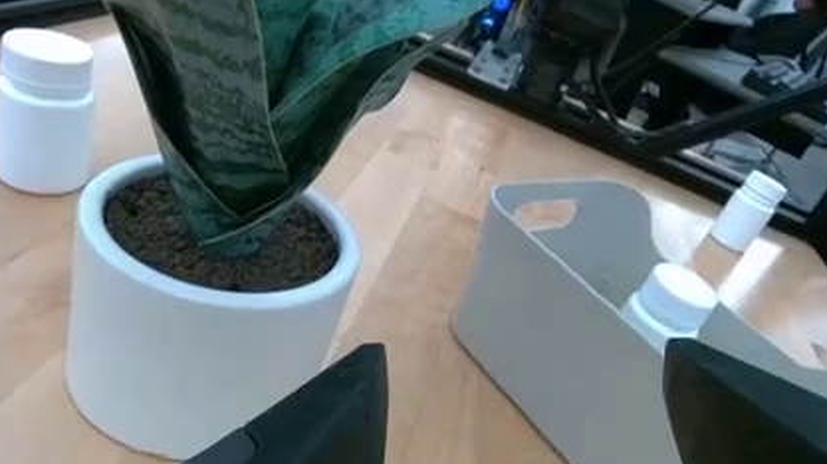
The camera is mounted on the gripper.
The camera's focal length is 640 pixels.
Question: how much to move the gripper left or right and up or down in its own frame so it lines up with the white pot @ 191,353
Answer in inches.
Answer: left: 4, down: 2

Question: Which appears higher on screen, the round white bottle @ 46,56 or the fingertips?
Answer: the round white bottle @ 46,56

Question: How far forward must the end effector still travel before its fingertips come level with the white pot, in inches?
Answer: 3

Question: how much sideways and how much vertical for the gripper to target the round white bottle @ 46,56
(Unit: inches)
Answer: left: 8, up: 2

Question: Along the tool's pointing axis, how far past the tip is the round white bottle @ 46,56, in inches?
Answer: 8

